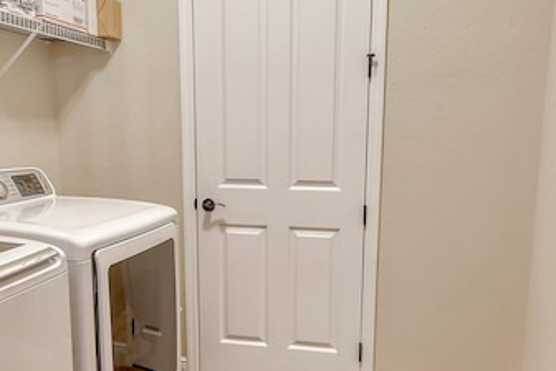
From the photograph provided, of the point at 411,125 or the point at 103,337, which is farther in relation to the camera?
the point at 411,125

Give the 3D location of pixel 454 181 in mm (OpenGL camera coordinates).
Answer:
(747, 13, -2358)

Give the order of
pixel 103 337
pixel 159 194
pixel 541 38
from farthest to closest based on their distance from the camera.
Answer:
pixel 159 194
pixel 541 38
pixel 103 337

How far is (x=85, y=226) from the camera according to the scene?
5.30 ft

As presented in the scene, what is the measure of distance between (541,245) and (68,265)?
1768 mm

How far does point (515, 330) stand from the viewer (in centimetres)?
237

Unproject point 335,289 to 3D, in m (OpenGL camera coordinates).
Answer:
(0.26, -0.48, -2.51)

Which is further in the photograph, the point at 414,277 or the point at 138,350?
the point at 414,277

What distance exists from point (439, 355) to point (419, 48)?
4.40 ft

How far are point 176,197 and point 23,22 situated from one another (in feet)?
3.25

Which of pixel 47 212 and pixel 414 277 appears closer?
pixel 47 212

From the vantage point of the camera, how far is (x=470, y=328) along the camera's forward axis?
2.40 metres

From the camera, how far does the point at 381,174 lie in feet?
7.94

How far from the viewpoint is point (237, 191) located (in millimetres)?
2555

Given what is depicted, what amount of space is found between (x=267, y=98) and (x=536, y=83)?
1.11m

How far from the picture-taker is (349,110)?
241 centimetres

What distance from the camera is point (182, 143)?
102 inches

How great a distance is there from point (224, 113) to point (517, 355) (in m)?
1.69

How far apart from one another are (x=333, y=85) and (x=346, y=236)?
0.67 metres

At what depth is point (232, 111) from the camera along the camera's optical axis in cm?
252

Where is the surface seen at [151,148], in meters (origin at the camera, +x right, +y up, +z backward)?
(-0.61, 0.17, -2.64)

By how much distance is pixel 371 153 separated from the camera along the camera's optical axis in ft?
7.92

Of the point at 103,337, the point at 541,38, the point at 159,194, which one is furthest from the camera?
the point at 159,194
